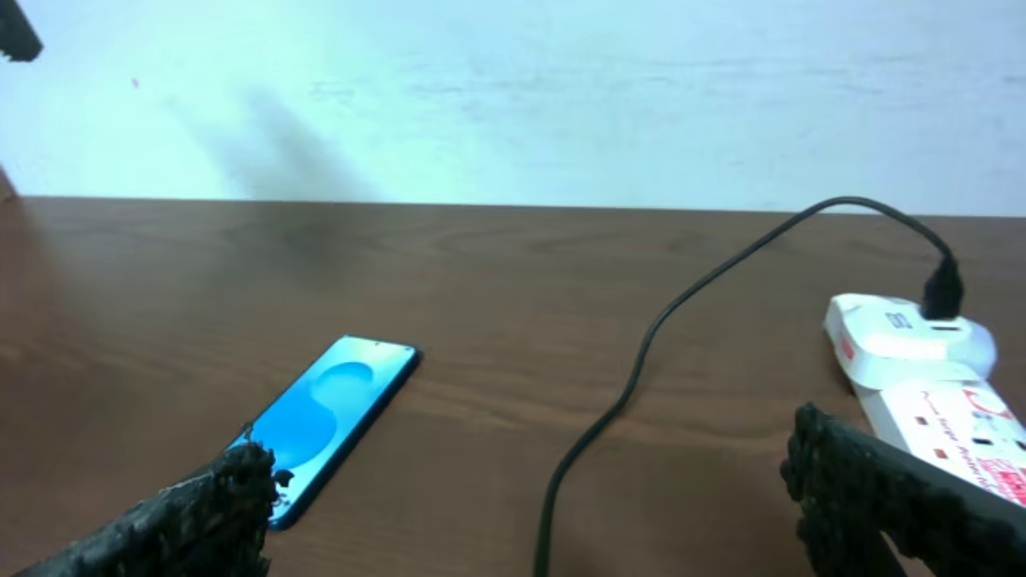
Q: If the black plug at [941, 294] is to end up where the phone at [315, 422] is now, must it go left or right in the camera view?
A: Left.
Q: If my eyes are on the black plug at [941, 294] and I'm where the camera is, should I glance left or right to spot the phone at [315, 422]?
A: Left.
